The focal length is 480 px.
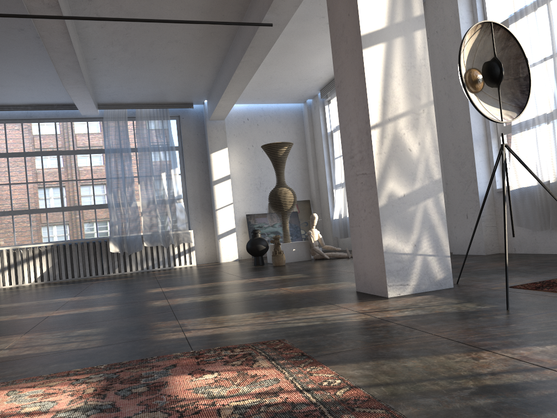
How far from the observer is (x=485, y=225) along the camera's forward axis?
21.2 ft

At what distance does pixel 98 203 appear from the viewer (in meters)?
11.3

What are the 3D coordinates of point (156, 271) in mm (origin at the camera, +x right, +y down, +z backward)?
(-3176, 1157, -10771)

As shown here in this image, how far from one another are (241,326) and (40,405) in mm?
1431

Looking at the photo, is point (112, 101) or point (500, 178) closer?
point (500, 178)

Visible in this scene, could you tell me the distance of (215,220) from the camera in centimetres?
1188

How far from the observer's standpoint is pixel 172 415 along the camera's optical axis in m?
1.56

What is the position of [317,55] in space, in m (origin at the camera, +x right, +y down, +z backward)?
(0.36, -3.22, -9.45)

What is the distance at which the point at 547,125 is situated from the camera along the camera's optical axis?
544 cm

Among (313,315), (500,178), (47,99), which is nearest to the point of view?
(313,315)

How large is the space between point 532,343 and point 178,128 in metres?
11.1

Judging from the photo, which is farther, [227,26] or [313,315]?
[227,26]

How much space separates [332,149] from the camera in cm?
1213

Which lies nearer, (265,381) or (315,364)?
(265,381)

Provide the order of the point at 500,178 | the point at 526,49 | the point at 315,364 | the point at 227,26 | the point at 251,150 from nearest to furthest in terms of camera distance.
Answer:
the point at 315,364
the point at 526,49
the point at 500,178
the point at 227,26
the point at 251,150

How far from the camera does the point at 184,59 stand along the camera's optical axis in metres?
8.95

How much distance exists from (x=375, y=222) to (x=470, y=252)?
3.51 meters

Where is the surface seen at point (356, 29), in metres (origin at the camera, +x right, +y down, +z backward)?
(0.45, -1.48, -3.76)

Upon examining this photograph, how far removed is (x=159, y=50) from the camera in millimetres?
8438

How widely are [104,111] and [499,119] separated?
33.0 feet

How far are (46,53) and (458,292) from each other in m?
7.79

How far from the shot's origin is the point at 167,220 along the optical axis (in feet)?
36.4

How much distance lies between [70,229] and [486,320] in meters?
10.6
